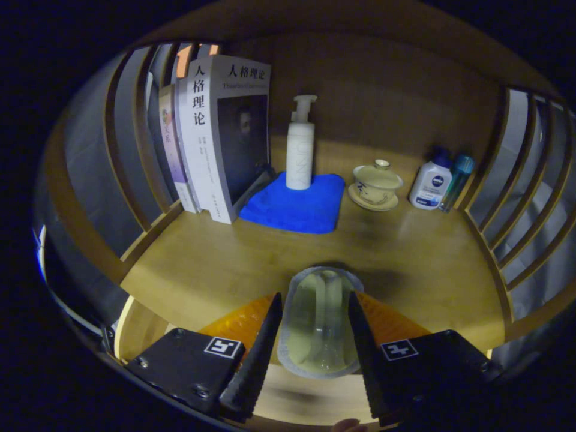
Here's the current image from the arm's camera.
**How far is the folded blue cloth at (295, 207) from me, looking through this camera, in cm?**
27.2 centimetres

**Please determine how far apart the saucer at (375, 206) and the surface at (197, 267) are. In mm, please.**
273 millimetres

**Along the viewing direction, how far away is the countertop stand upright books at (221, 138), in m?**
0.203 metres

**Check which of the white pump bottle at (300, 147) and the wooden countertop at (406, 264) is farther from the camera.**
the white pump bottle

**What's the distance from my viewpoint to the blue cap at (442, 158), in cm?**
22.5 centimetres

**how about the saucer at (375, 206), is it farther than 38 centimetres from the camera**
no

